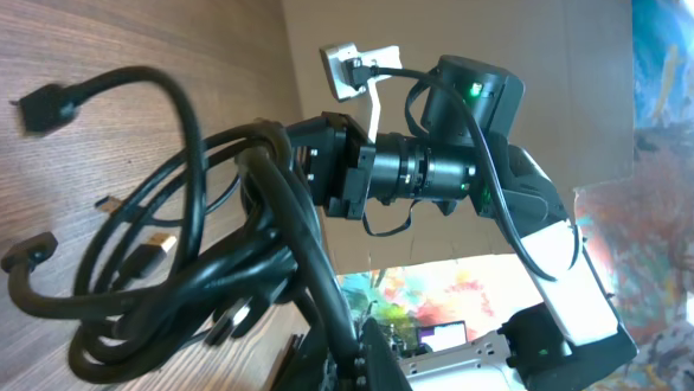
(1) is the camera less than 200 centimeters away from point (424, 26)
Reply YES or NO.
Solution: YES
(2) Is point (243, 293) less than 6.8 centimeters from the camera? Reply YES or NO.
Solution: NO
(3) What's the distance to point (71, 12) from the camera position, in cm? Leave out the unit.
Solution: 30.3
(4) Looking at this photo, what's the depth of point (481, 293), in cm? Leave out the unit.
Solution: 210.2
(5) From where this photo was taken, how far away is point (525, 232), in cm? Leave out the unit.
Solution: 34.8
(6) Estimate, in the real 3D scene, the distance from point (352, 21) to point (424, 26). Report lengths in cm. Leave out the unit.
Solution: 16.8
